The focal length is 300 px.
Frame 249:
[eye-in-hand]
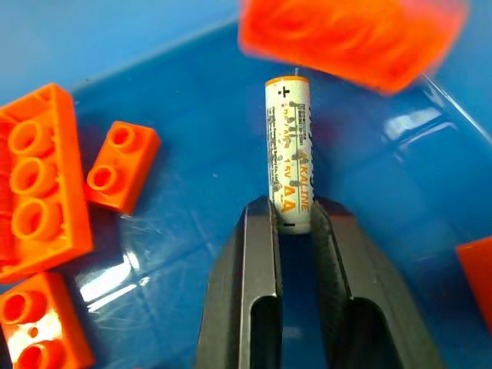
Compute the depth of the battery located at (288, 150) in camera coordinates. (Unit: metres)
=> 0.098 metres
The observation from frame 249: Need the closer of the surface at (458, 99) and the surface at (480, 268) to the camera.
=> The surface at (480, 268)
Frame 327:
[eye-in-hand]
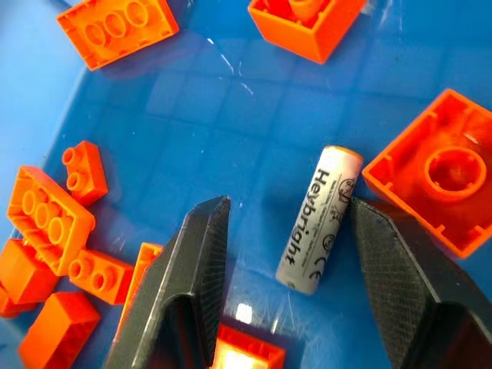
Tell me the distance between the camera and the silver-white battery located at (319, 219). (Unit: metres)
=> 0.099 metres
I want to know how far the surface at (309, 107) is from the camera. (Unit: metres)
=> 0.122 metres
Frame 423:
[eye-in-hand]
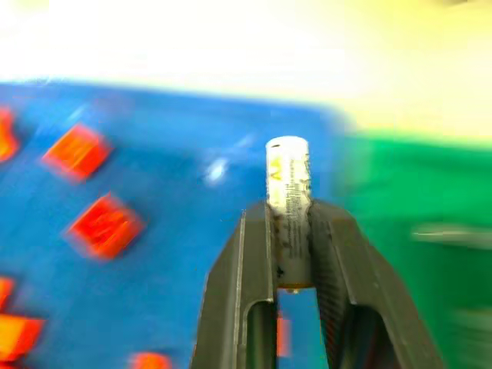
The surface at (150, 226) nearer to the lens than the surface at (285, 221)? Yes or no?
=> No
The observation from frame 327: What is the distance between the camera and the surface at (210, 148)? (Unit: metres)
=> 0.140 metres
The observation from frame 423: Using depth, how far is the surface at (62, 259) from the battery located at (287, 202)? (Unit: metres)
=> 0.186 metres
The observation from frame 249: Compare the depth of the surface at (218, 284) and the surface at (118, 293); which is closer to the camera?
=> The surface at (218, 284)
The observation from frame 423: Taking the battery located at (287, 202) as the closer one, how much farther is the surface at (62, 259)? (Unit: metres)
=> 0.117 metres
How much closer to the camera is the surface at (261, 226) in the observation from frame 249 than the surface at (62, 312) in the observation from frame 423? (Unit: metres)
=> 0.112 metres
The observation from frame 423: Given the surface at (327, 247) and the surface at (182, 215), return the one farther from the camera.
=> The surface at (182, 215)
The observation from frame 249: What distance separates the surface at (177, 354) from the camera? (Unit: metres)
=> 0.096 metres
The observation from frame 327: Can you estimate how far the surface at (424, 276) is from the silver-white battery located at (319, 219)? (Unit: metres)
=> 0.041 metres
